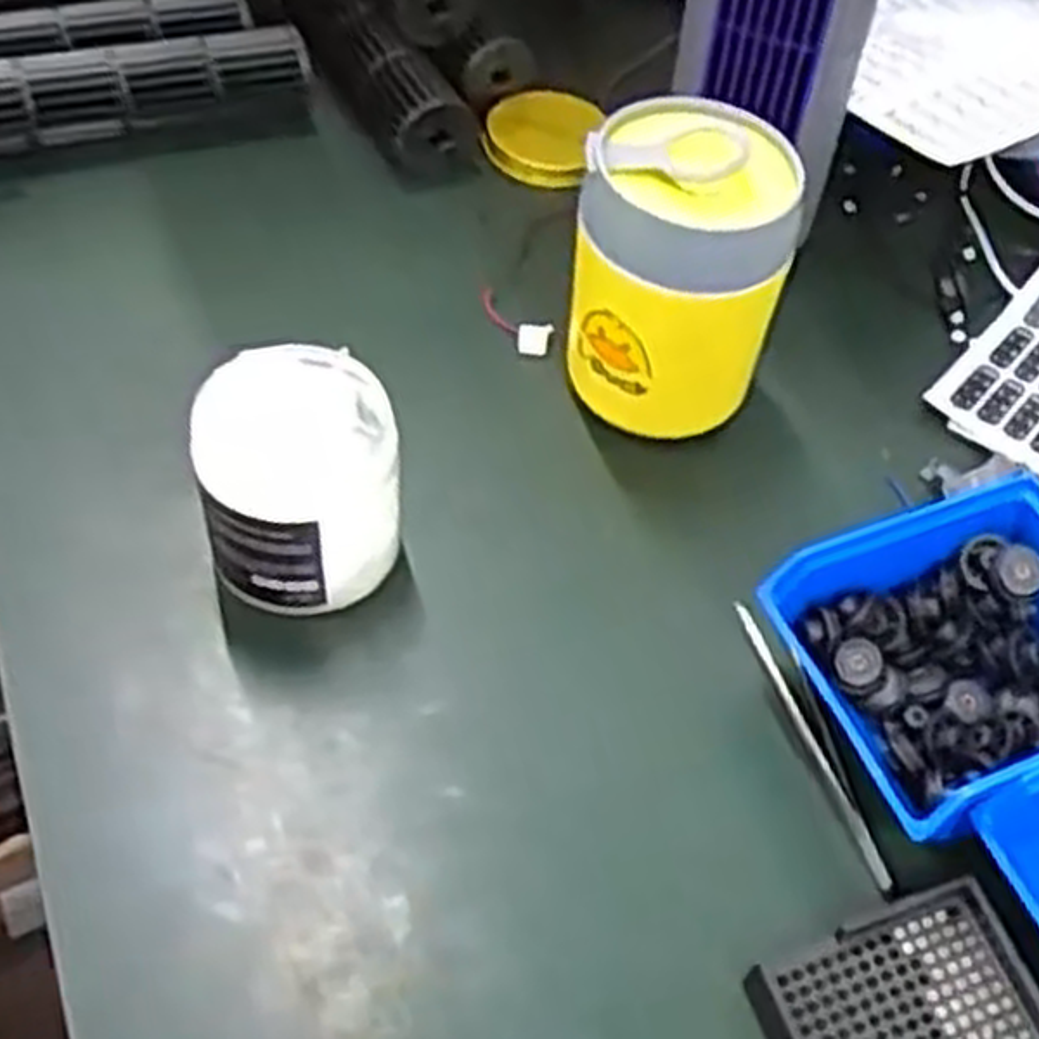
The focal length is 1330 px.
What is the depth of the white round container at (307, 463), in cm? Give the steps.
Edge pixels: (295, 343), (295, 617)
Real span ≈ 10.8 cm
Span in the image = 617 − 343 = 274 px
Distance from the camera = focal length × real span / span in the image = 1330 × 10.8 / 274 = 52.4 cm
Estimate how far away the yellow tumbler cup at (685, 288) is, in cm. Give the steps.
Edge pixels: (704, 98), (657, 438)
Real span ≈ 15.3 cm
Span in the image = √((704 − 657)² + (438 − 98)²) = 343 px
Distance from the camera = focal length × real span / span in the image = 1330 × 15.3 / 343 = 59.3 cm
